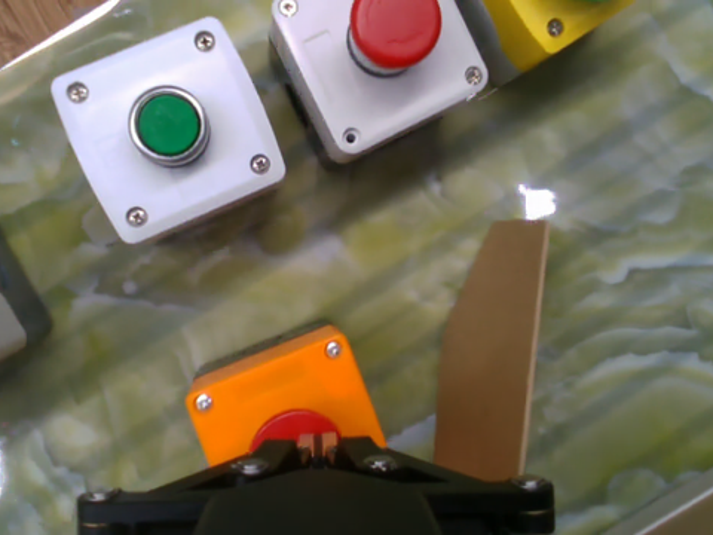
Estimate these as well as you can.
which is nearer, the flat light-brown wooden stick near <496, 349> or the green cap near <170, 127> green cap
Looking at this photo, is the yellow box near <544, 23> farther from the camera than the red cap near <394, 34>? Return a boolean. True
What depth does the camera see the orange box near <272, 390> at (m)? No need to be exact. 0.28
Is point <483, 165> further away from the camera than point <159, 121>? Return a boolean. True
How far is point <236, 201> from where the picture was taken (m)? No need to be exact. 0.27
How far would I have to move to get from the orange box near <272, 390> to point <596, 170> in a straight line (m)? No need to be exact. 0.21
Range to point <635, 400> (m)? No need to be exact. 0.37
